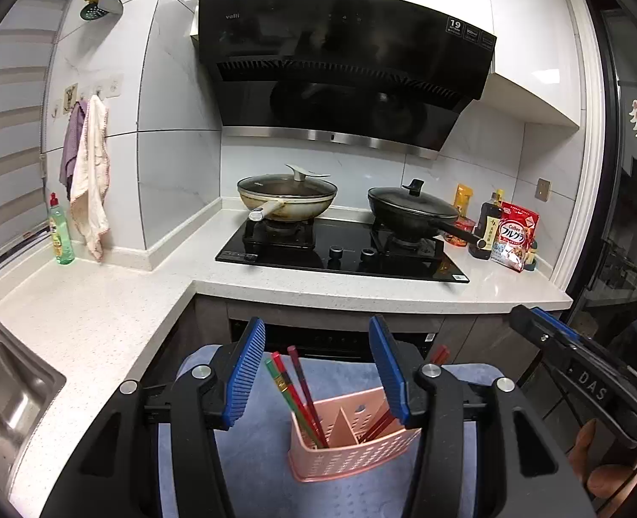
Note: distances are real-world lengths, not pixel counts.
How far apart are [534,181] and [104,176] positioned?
1.633 meters

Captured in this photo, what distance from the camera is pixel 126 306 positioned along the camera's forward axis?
0.451 meters

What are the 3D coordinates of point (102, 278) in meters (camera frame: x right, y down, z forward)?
(-0.568, 0.057, 0.512)

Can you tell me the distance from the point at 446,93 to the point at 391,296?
0.692m

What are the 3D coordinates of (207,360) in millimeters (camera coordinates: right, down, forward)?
(-213, 196, 446)

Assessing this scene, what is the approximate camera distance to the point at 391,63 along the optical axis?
0.572 metres

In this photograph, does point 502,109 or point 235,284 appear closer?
point 235,284

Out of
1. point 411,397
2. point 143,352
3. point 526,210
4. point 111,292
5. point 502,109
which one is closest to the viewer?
point 411,397

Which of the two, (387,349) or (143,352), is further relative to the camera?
(143,352)

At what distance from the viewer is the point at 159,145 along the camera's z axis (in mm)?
544

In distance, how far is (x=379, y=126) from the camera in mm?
871

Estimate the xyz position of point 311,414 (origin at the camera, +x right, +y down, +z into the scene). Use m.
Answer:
(-0.008, 0.171, 0.252)

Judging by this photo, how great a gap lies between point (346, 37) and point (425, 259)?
0.729 m

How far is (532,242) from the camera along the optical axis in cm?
82.8

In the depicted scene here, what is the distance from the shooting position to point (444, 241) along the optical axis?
1.040m

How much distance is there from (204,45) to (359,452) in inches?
38.34

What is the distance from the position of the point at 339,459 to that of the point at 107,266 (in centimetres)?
73.4

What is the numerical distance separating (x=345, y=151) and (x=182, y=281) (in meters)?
0.796

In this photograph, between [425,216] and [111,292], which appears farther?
[425,216]

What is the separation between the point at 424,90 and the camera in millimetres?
689

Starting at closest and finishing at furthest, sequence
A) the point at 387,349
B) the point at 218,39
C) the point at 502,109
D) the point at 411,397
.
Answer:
the point at 411,397
the point at 387,349
the point at 218,39
the point at 502,109

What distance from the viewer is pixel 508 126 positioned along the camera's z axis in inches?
35.71

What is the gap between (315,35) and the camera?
1.713ft
